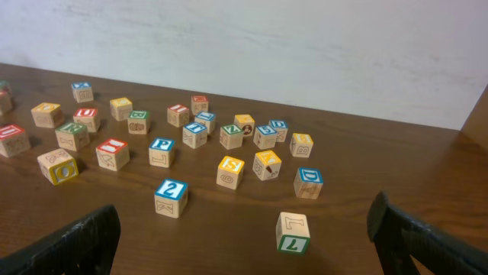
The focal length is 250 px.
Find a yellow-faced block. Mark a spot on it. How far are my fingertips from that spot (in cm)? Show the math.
Where the fingertips would meet: at (241, 227), depth: about 9.5 cm
Yellow-faced block: at (56, 161), depth: about 30.2 cm
Ahead = object depth - fingertip depth = 30.2 - 9.5 = 20.7 cm
Right of the fingertips: about -22.8 cm
Down from the fingertips: about -0.4 cm
Straight-line distance = sqrt(ahead^2 + right^2 + down^2) = sqrt(20.7^2 + (-22.8)^2 + (-0.4)^2) = 30.8 cm
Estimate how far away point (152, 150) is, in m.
0.350
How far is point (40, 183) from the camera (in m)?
0.309
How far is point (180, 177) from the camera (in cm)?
35.1
